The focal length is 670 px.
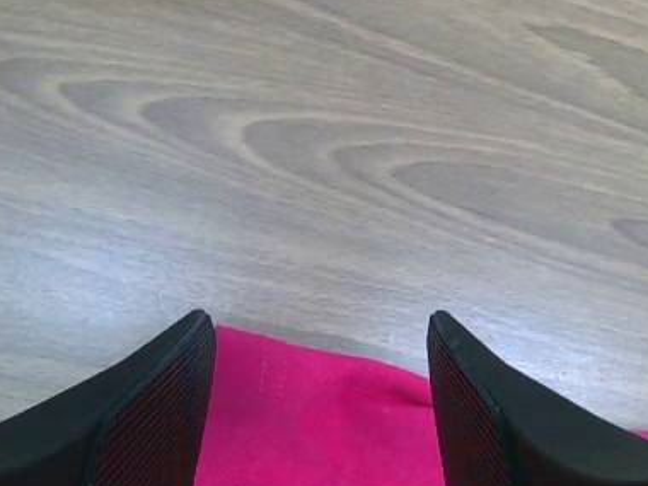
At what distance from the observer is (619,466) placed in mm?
64

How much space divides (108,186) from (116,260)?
0.025m

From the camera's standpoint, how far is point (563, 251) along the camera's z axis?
0.260m

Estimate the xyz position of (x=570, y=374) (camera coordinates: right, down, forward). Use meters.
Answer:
(0.095, 0.050, 0.253)

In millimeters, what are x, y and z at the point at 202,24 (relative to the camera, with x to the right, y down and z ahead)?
(-44, -79, 243)

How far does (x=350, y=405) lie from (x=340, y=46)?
0.433 feet

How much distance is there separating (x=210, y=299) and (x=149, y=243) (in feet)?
0.092

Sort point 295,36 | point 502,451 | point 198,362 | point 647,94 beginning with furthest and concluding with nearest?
point 647,94
point 295,36
point 198,362
point 502,451

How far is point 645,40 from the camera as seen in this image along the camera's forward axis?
284mm

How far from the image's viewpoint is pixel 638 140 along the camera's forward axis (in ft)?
0.903

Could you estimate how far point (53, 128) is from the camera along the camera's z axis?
226mm

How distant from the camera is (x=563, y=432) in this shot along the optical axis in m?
0.080

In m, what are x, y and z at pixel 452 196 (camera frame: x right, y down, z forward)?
(0.049, -0.018, 0.253)

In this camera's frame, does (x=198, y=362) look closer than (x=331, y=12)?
Yes

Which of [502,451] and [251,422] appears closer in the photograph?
[502,451]

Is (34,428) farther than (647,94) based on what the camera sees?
No

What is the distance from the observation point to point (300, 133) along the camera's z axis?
0.802 ft

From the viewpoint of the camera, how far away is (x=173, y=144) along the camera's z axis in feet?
0.768

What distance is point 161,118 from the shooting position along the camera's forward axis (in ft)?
0.769

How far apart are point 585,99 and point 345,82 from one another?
103 millimetres

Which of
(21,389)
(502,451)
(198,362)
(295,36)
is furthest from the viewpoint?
(295,36)

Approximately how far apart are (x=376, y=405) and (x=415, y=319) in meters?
0.035

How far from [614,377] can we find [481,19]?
0.152m
